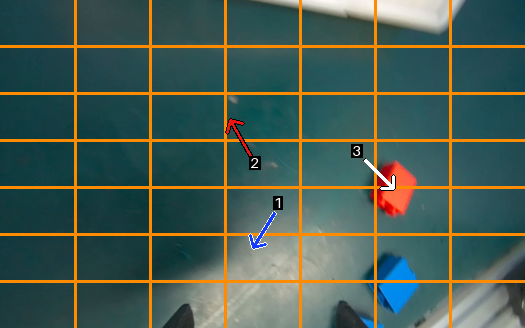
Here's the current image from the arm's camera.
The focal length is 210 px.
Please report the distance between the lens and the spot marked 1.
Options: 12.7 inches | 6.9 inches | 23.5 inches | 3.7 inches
6.9 inches
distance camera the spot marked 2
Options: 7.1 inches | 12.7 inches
7.1 inches
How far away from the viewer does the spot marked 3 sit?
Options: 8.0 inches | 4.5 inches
8.0 inches
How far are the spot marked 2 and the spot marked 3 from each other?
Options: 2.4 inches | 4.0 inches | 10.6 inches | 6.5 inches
6.5 inches
